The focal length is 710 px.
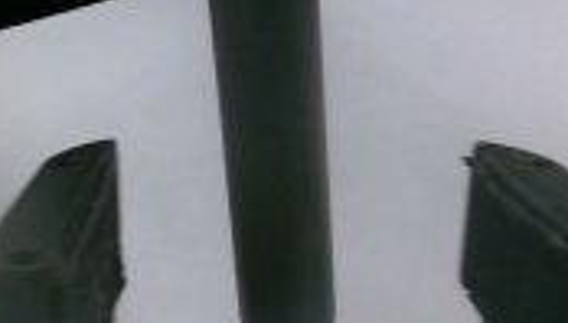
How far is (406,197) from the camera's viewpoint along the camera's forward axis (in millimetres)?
291

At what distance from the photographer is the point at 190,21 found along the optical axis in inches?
18.12

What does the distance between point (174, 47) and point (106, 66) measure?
43 millimetres

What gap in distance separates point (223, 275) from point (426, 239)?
77 millimetres

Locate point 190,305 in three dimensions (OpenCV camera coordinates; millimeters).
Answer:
(-34, 52, 255)

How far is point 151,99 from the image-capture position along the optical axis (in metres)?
0.380

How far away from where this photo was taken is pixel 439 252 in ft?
0.862

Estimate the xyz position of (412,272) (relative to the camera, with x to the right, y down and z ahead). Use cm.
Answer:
(4.5, 3.9, 25.6)

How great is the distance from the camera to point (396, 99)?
35.1cm

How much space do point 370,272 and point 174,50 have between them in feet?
0.729

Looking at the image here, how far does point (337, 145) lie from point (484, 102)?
74 mm

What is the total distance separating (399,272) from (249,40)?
18.6cm

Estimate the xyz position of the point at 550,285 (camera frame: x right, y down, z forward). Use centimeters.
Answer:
(2.8, 1.3, 7.8)

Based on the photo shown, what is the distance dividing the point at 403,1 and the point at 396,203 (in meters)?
0.195

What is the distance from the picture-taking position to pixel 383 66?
378mm

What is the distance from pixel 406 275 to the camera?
0.839 ft

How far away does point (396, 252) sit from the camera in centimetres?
26.5

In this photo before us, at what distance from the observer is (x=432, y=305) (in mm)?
243
